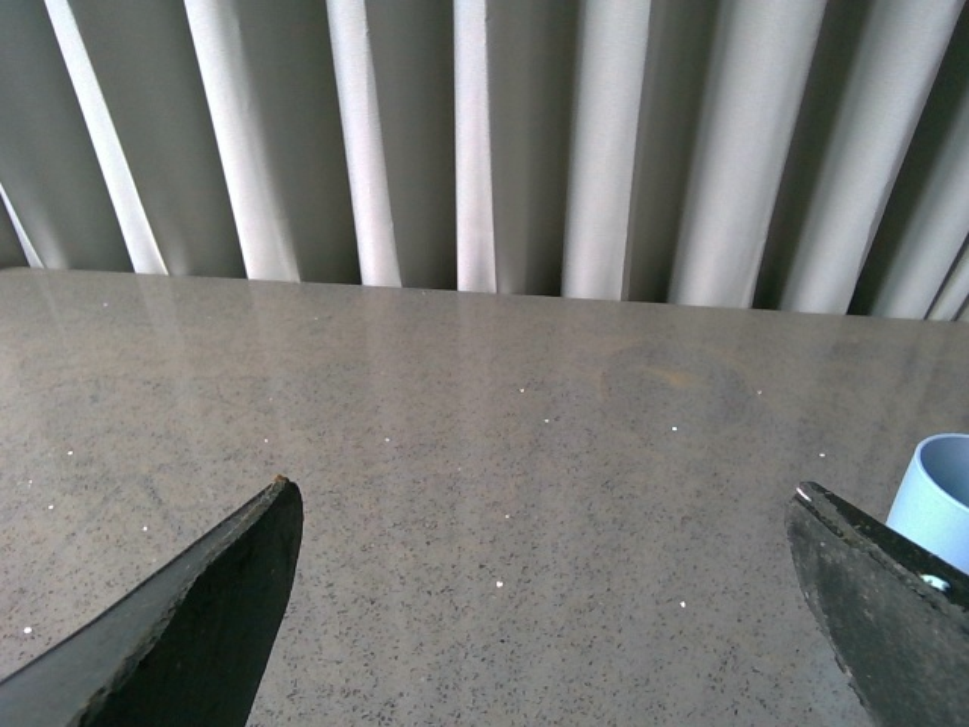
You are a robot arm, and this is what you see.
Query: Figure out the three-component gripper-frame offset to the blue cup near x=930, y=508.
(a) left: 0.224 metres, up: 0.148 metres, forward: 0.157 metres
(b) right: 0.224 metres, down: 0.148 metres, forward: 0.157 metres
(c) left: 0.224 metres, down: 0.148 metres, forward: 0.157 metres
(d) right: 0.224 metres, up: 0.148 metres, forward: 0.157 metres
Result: b
